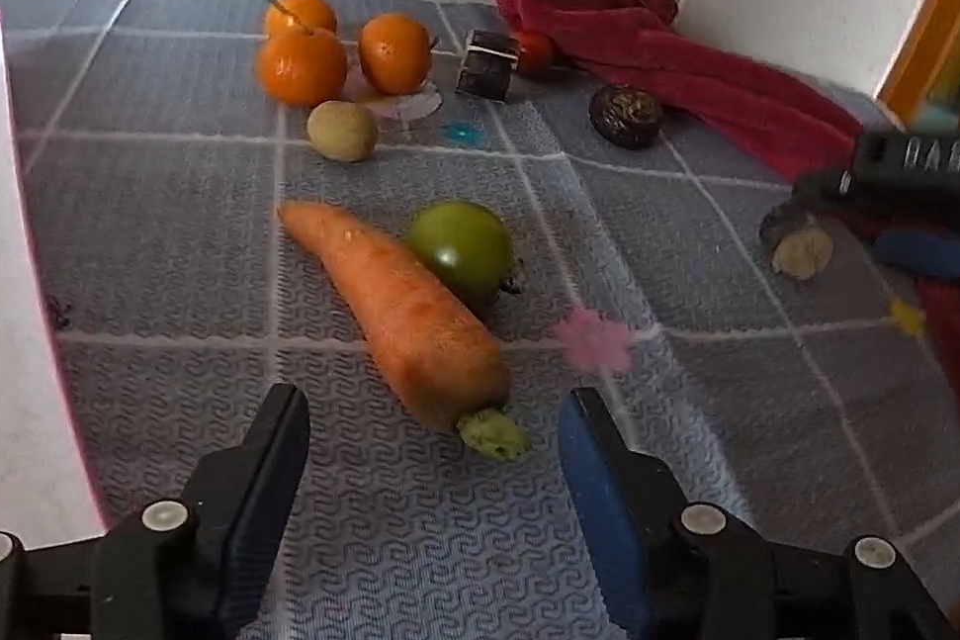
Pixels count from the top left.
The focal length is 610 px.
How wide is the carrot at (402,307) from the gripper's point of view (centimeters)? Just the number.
2.7
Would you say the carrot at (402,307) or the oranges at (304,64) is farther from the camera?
oranges
